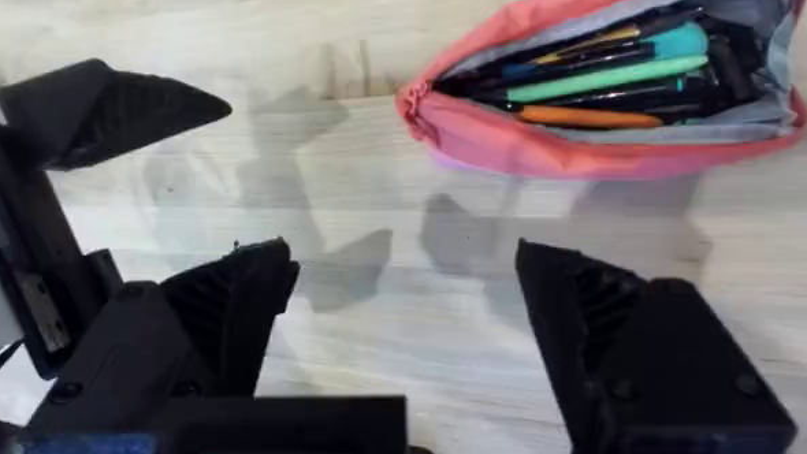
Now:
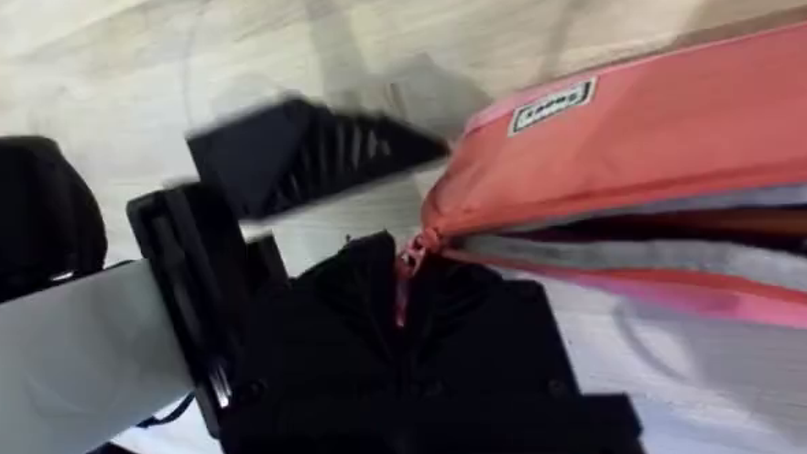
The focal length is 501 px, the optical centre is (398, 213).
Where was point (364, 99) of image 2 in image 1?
[337, 50]
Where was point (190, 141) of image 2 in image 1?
moved
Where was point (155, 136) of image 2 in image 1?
hidden
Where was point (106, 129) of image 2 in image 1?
hidden
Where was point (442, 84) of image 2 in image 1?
[400, 42]
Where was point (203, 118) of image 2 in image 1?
[190, 61]
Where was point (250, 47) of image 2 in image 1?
[250, 6]
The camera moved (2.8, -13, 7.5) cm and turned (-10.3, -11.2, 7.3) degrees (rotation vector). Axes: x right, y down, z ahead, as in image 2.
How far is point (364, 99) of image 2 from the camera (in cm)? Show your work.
Same point in image 1: (337, 50)
Lens distortion: small
Without the rotation = (337, 50) rotated by (10.3, 11.2, -7.3) degrees = (407, -51)
Disparity in y = -51 − 99 = -150 px
Pixels from centre = -51 − 213 = -264 px
Depth = (focal length × move down − pixels from centre × move ahead) / disparity = (501 × (-13) − (-264) × 7.5) / (-150) = (-6513 − (-1980)) / (-150) = -4533 / (-150) = 30.2 cm
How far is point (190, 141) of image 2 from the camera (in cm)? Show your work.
Same point in image 1: it moved, so can't triangulate
Depth ≈ 20.5 cm
